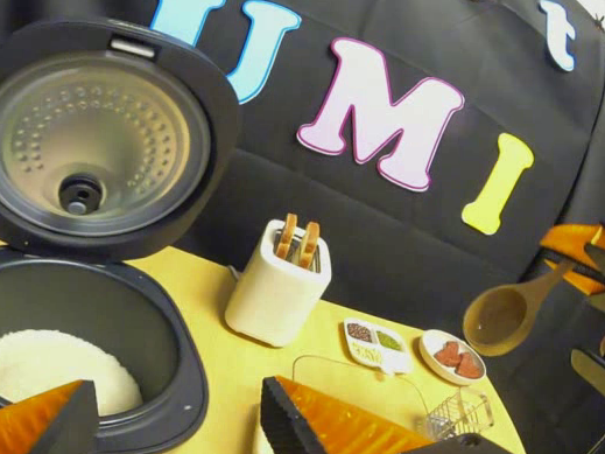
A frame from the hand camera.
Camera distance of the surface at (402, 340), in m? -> 0.794
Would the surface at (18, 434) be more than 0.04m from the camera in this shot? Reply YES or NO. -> YES
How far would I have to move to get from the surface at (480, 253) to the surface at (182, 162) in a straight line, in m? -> 0.953
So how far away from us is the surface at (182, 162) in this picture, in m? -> 0.316
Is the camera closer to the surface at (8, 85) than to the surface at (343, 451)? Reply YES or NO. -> NO
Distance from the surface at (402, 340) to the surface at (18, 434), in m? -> 0.818
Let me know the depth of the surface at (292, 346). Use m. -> 0.626
